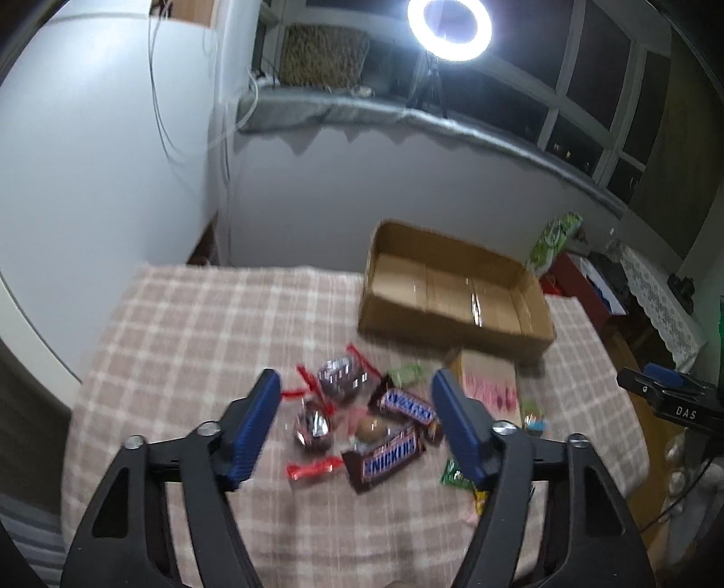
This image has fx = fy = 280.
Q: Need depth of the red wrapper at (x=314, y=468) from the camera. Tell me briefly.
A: The range from the camera to the red wrapper at (x=314, y=468) is 19.2cm.
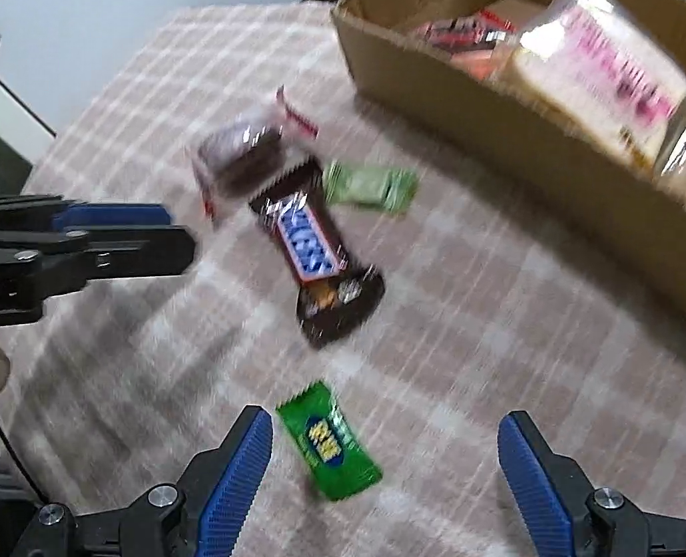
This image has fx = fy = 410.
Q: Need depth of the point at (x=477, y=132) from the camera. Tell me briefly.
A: The range from the camera to the point at (x=477, y=132) is 17.1cm.
